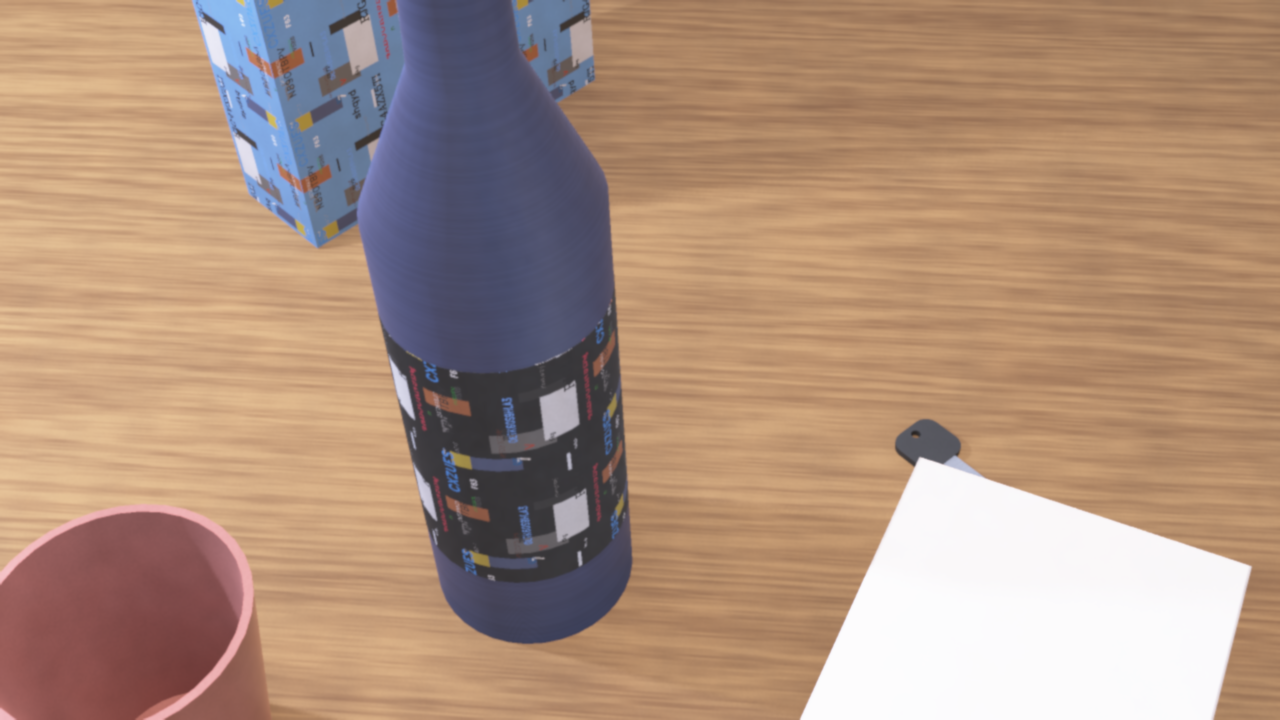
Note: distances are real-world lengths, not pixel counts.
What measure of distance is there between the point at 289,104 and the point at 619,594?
10.32 inches

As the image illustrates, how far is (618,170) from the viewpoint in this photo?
0.752 metres

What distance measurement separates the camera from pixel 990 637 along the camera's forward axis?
44.7cm

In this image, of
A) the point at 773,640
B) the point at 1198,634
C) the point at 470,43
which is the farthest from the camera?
the point at 773,640

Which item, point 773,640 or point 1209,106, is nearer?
point 773,640

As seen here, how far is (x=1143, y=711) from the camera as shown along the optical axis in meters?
0.428

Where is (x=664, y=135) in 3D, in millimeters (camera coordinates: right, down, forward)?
(12, -114, 770)

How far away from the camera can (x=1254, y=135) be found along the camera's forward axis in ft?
2.473

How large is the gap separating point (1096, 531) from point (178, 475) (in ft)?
1.210

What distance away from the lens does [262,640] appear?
0.571 metres

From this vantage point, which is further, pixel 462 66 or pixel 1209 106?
pixel 1209 106

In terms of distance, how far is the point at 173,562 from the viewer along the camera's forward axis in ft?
1.671

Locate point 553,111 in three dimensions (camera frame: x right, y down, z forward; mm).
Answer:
(-25, -71, 431)

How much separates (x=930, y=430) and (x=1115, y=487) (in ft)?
0.250

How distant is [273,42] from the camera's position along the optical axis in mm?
637

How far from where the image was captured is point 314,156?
0.687 meters

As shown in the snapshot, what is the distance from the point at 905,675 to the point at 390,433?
27.8 cm
